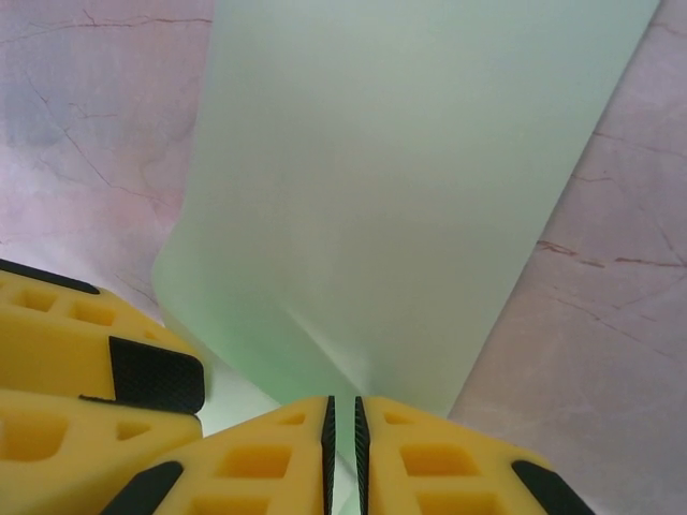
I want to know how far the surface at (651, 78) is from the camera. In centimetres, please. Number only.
7.0
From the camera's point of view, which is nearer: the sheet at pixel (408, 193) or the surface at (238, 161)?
sheet at pixel (408, 193)
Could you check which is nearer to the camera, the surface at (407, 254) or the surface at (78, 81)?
surface at (407, 254)
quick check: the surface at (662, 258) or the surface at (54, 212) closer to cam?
surface at (662, 258)
